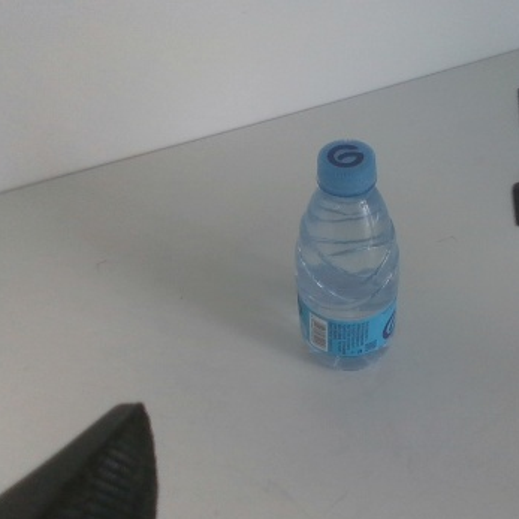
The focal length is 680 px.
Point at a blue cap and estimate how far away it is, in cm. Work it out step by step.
Position in the image: (347, 156)
Edge pixels: (317, 168), (376, 168)
Span in pixels = 376 - 317 = 59 px
True span: about 3.2 cm
Depth = focal length * true span / span in pixels = 680 * 3.2 / 59 = 36.9 cm
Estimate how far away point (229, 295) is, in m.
0.512
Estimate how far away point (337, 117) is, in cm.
66.3
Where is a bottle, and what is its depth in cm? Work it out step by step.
Position in the image: (347, 247)
Edge pixels: (296, 255), (398, 255)
Span in pixels = 398 - 296 = 102 px
True span: about 6.3 cm
Depth = focal length * true span / span in pixels = 680 * 6.3 / 102 = 42.0 cm
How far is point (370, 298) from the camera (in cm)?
41.3
